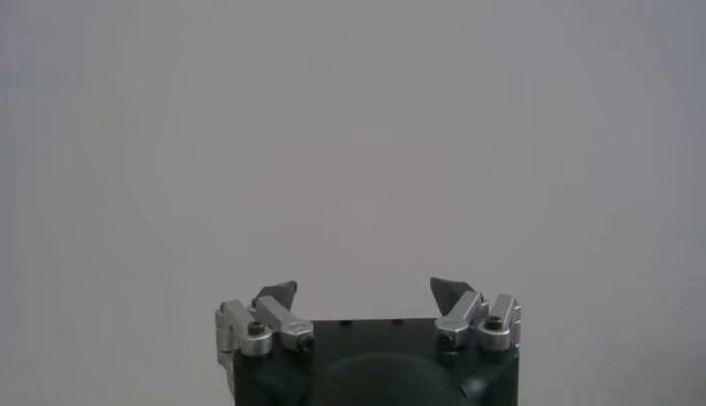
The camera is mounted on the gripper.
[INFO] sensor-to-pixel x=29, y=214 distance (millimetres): 445
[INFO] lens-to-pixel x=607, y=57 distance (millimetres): 473
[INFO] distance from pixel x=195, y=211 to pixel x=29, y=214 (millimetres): 204
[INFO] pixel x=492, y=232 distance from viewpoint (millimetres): 450
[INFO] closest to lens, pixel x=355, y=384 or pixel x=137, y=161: pixel x=355, y=384
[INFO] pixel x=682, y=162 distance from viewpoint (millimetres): 469
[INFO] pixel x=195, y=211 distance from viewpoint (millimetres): 455
